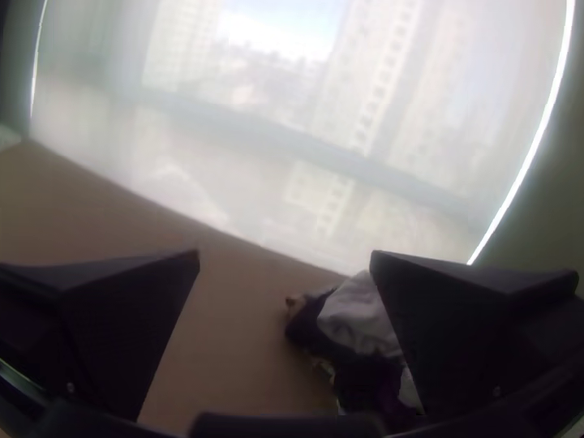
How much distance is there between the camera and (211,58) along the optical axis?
64.0cm

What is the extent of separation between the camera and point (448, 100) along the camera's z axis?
0.590m

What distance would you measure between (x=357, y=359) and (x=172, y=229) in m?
0.439

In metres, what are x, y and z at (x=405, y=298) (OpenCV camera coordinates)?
(0.036, 0.026, 0.083)

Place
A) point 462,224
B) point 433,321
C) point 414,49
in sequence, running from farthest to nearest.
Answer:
point 462,224 > point 414,49 > point 433,321

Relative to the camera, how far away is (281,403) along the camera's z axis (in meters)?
0.330

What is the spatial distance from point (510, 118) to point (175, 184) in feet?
3.405

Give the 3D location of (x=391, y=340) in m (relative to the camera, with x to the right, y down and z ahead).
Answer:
(0.129, 0.162, 0.325)

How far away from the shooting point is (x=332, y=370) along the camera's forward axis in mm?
370

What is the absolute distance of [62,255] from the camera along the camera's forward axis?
378 millimetres

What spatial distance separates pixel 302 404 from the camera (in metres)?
0.336

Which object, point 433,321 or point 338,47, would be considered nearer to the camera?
point 433,321

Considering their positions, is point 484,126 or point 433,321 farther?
point 484,126

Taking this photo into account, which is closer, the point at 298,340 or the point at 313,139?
the point at 298,340

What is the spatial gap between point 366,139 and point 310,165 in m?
0.164

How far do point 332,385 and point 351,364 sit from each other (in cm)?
4.7

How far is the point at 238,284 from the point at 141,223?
249mm

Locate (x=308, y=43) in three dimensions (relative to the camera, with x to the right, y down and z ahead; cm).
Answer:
(4.3, -43.2, 59.2)

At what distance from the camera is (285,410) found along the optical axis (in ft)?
1.056

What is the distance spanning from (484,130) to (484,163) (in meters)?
0.093

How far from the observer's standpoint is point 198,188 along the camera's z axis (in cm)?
82.5

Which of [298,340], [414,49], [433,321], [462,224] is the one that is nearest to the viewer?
[433,321]

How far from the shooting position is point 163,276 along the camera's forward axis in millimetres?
78
